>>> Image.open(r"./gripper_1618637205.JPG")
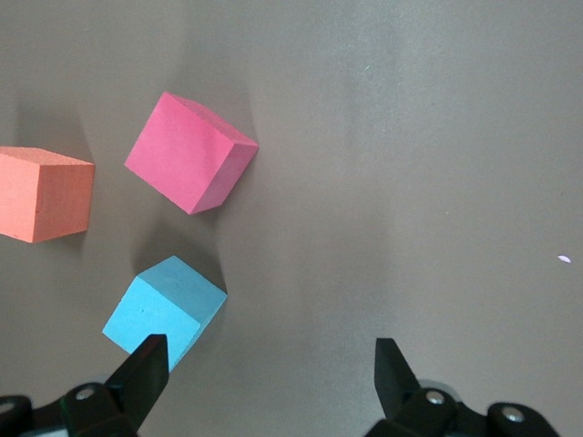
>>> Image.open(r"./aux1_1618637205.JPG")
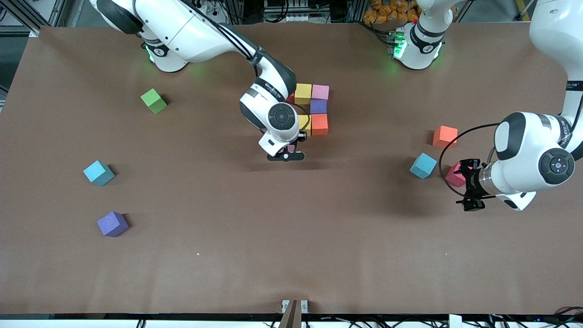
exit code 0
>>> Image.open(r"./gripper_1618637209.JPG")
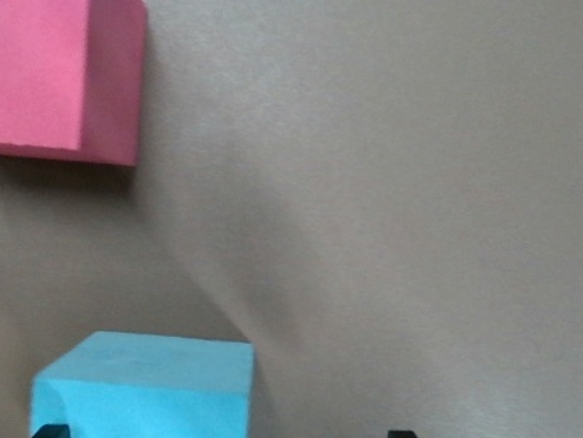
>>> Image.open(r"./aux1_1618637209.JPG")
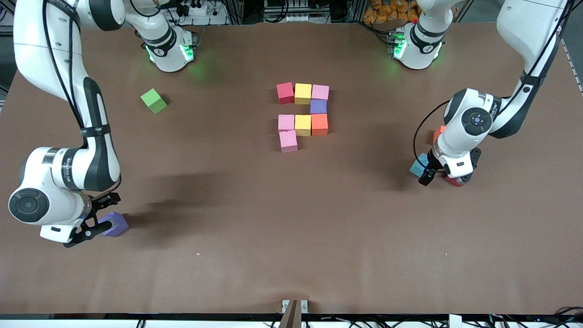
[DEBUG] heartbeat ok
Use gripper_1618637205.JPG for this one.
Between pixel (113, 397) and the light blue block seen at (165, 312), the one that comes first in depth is pixel (113, 397).
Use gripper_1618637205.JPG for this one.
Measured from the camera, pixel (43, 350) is 35.6 cm away.
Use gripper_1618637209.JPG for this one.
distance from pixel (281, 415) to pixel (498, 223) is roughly 11.1 cm
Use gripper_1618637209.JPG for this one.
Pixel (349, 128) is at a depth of 20.5 cm.
